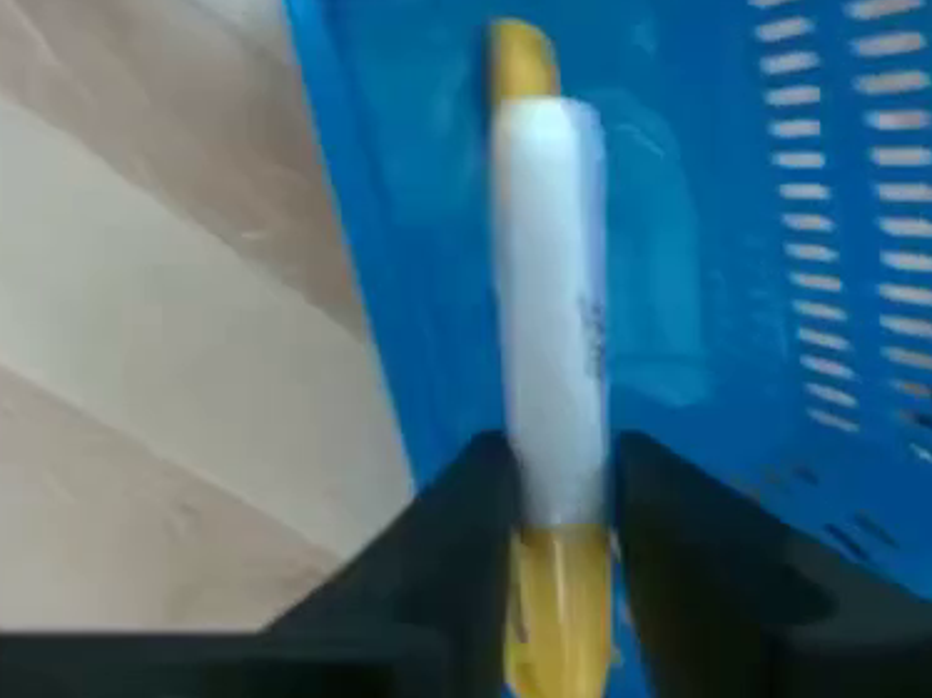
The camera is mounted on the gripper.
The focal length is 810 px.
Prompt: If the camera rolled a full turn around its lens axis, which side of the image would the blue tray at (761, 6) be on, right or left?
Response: right

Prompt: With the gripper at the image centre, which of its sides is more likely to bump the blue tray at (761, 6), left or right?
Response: right

